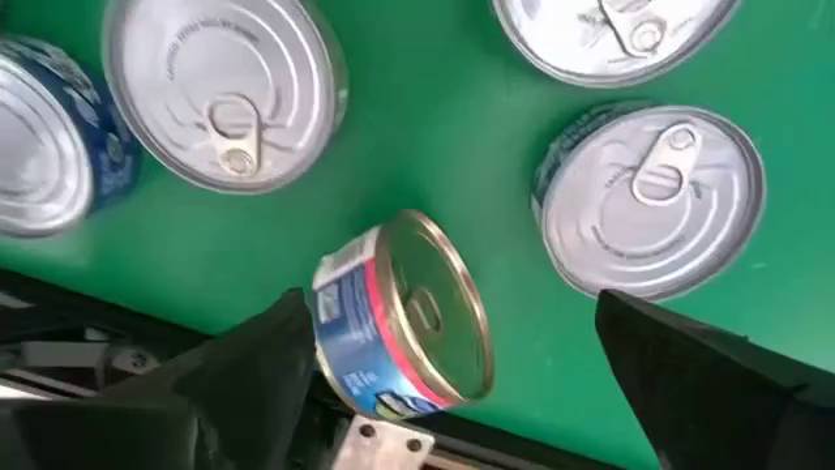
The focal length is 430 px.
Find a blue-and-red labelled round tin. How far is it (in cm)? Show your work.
Position in the image: (71, 145)
Opposite edges: (71, 59), (71, 226)
Apparent size = 226 − 59 = 167 px
True size ≈ 7.2 cm
Depth = focal length × true size ÷ apparent size = 430 × 7.2 ÷ 167 = 18.5 cm
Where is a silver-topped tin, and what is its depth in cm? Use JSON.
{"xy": [225, 67], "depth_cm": 14.9}
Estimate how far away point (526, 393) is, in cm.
25.7
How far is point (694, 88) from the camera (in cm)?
18.1
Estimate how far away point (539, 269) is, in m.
0.222
